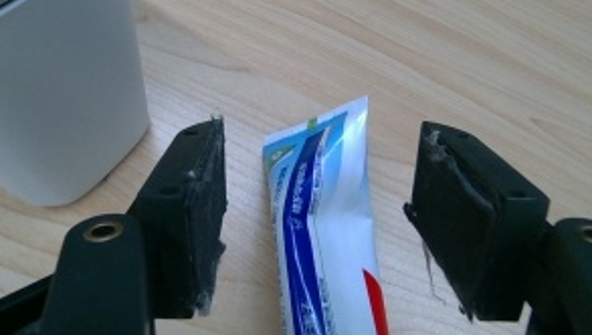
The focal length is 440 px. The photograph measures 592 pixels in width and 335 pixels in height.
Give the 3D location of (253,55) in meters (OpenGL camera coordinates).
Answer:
(-0.024, 0.063, -0.241)

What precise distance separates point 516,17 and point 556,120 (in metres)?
0.082

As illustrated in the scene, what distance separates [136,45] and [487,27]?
22.9 cm

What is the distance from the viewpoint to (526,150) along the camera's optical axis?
0.246 m

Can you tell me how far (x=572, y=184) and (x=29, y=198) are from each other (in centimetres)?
26.6

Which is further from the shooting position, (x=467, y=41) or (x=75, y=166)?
(x=467, y=41)

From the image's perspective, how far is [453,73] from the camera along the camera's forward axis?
0.261 meters

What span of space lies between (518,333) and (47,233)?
208mm

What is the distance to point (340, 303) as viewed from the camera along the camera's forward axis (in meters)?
0.159

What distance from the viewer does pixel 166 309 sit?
8.4cm

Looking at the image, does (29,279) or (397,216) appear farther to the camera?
(397,216)

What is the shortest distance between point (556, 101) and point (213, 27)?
8.25 inches

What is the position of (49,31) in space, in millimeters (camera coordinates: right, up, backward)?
(-65, 36, -111)

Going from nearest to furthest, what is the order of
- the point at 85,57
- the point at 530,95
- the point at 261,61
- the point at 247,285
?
1. the point at 85,57
2. the point at 247,285
3. the point at 261,61
4. the point at 530,95

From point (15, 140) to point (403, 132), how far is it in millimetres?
178

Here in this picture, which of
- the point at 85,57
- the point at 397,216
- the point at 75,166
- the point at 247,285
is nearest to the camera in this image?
the point at 85,57

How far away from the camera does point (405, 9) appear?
27.9 centimetres

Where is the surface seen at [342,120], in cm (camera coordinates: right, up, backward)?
(2.0, 2.0, -18.7)

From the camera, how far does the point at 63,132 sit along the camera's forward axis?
14.7 centimetres

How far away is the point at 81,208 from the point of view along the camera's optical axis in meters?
0.189

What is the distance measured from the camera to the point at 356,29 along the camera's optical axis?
263 mm

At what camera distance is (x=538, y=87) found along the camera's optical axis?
26.9 cm

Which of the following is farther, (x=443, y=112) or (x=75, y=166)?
(x=443, y=112)
